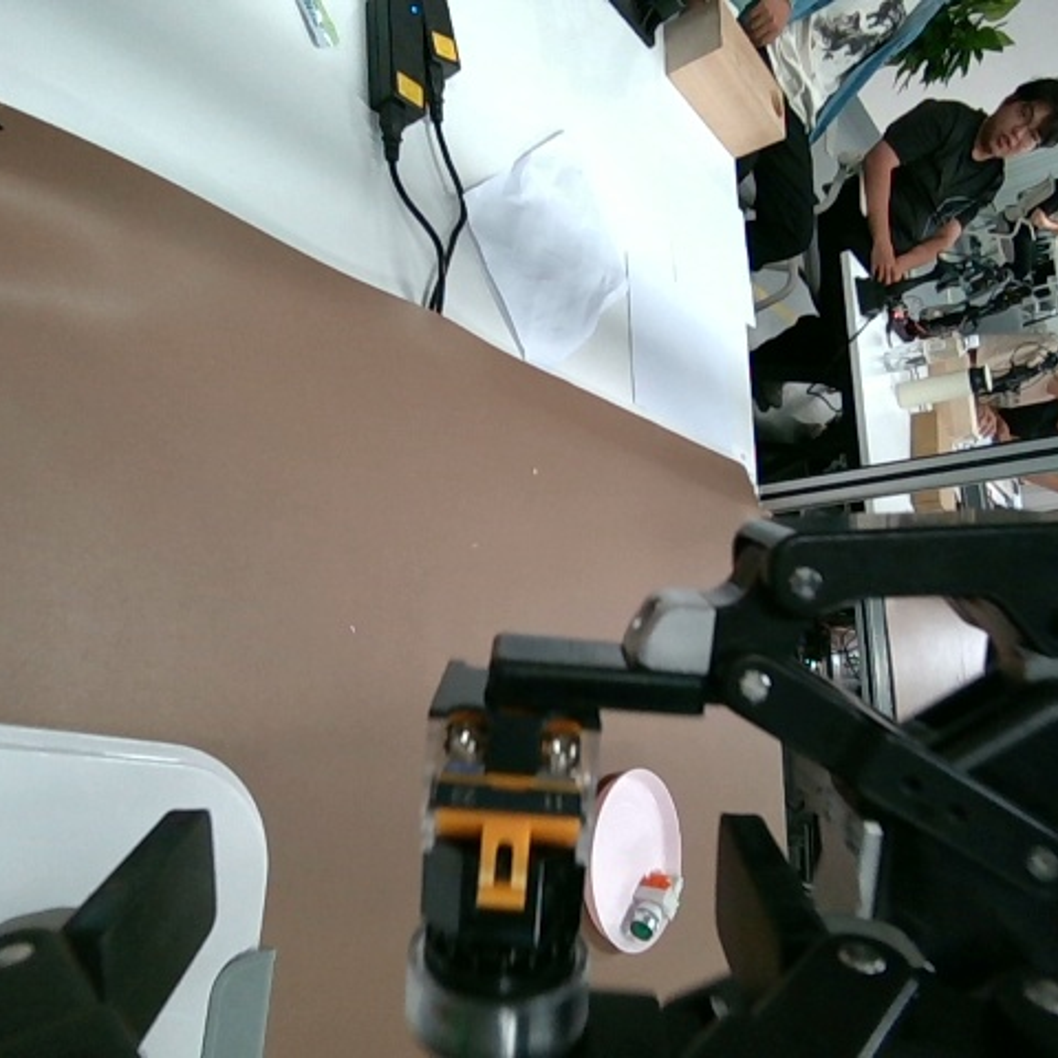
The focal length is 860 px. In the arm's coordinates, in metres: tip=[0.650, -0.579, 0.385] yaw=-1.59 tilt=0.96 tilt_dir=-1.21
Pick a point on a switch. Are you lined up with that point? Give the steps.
Switch: pixel (501, 849)
Where the gripper would land if it went straight down: (464, 861)
Offset right in the image ~ -0.009 m (measured in the arm's xy plane; from this camera angle, the point appears right of the landing spot)
Offset up in the image ~ 0.005 m
Image right, in the arm's axes = (cos(yaw), sin(yaw)) = (cos(-1.59), sin(-1.59)) = (-0.019, -1.000)
Image up, in the arm's axes = (-sin(yaw), cos(yaw)) = (1.000, -0.019)
Move = offset right * image right + offset up * image up = -0.009 * (-0.019, -1.000) + 0.005 * (1.000, -0.019) = (0.005, 0.009) m
Target = tip + move = (0.650, -0.579) + (0.005, 0.009) = (0.655, -0.570) m
Distance to move = sqrt(0.005**2 + 0.009**2) = 0.010 m
Lined up (within 0.02 m)? 0.010 < 0.02, so yes
